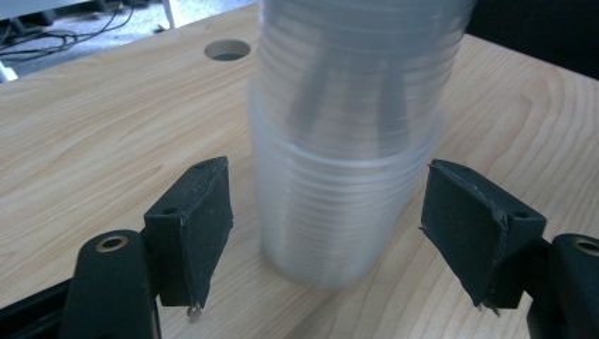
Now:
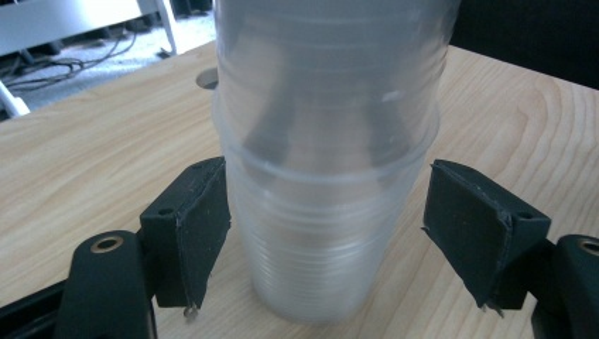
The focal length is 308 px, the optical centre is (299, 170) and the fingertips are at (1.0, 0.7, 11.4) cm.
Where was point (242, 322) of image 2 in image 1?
[254, 280]
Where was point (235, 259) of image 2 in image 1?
[247, 221]
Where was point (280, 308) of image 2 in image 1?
[289, 271]
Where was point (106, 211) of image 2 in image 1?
[117, 171]
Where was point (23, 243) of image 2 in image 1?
[34, 198]
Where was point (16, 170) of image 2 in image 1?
[22, 129]
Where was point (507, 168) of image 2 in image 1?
[510, 150]
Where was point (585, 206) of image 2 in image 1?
[583, 188]
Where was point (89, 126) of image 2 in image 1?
[96, 90]
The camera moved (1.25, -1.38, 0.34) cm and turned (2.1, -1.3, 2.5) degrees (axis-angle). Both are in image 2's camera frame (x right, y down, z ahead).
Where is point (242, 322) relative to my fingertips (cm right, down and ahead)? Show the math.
Match in image 1: (254, 280)
Lens distortion: small
Without the rotation = (254, 280) rotated by (-2.1, 1.3, -2.5) degrees = (266, 294)
Parallax in y = 294 - 322 = -28 px
Pixels from centre = 294 - 170 = 124 px
Depth = (focal length * move down - pixels from centre * move ahead) / parallax = (308 * (-1.38) - 124 * 0.34) / (-28) = (-425.04 - 42.16) / (-28) = -467.2 / (-28) = 16.7 cm
Right of the camera = (x - centre x) * depth / focal length = (242 - 299) * 16.7 / 308 = -3.1 cm
Down from the camera = (y - centre y) * depth / focal length = (322 - 170) * 16.7 / 308 = 8.2 cm
Offset = (right, down, depth) - fingertips = (-3.1, 8.2, 16.7) - (1.0, 0.7, 11.4) = (-4.1, 7.5, 5.3) cm
Between the fingers? no
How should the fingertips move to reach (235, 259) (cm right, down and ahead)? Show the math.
Match in image 1: (247, 221)
Lens distortion: small
Without the rotation = (247, 221) rotated by (-2.1, 1.3, -2.5) degrees = (256, 235)
Parallax in y = 235 - 259 = -24 px
Pixels from centre = 235 - 170 = 65 px
Depth = (focal length * move down - pixels from centre * move ahead) / parallax = (308 * (-1.38) - 65 * 0.34) / (-24) = (-425.04 - 22.1) / (-24) = -447.14 / (-24) = 18.6 cm
Right of the camera = (x - centre x) * depth / focal length = (235 - 299) * 18.6 / 308 = -3.9 cm
Down from the camera = (y - centre y) * depth / focal length = (259 - 170) * 18.6 / 308 = 5.4 cm
Offset = (right, down, depth) - fingertips = (-3.9, 5.4, 18.6) - (1.0, 0.7, 11.4) = (-4.9, 4.7, 7.2) cm
Between the fingers? no
